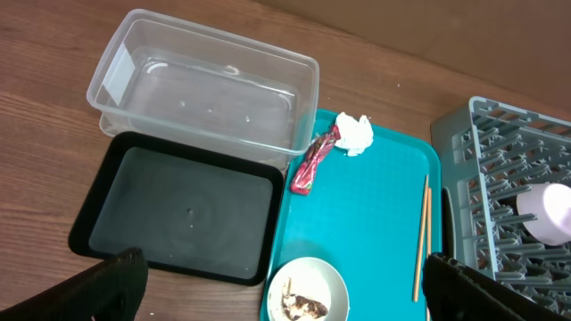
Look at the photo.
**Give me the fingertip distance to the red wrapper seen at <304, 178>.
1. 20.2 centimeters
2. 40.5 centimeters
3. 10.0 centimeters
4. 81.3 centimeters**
2. 40.5 centimeters

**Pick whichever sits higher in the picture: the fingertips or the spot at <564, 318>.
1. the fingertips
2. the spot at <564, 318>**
1. the fingertips

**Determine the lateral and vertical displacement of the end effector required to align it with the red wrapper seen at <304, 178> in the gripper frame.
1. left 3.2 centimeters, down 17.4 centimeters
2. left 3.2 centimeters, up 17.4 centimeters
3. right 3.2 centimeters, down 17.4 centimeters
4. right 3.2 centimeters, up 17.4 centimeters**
3. right 3.2 centimeters, down 17.4 centimeters

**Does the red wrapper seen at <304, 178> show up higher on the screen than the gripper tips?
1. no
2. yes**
2. yes

